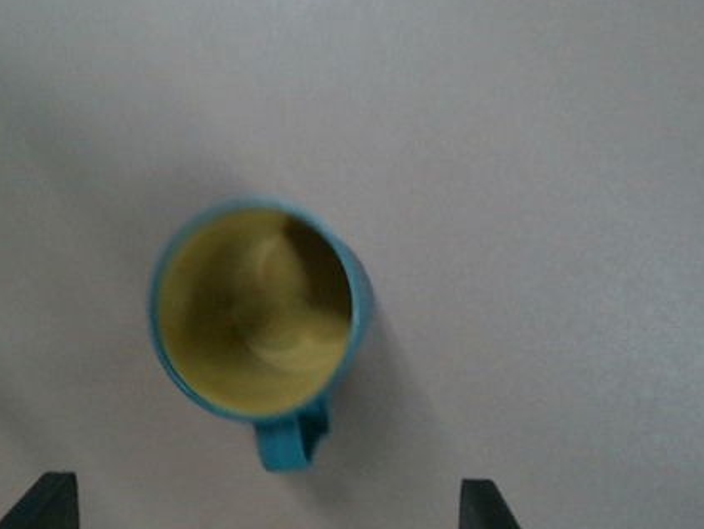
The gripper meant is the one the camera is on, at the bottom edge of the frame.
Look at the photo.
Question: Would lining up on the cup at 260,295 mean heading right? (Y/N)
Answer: N

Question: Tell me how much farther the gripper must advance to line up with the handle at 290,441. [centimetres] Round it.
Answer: I'd say 8 centimetres.

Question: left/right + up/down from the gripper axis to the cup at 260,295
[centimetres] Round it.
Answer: It's 2 centimetres to the left and 3 centimetres up in the gripper's frame.

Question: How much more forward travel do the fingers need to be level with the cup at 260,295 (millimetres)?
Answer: Close to 171 millimetres.

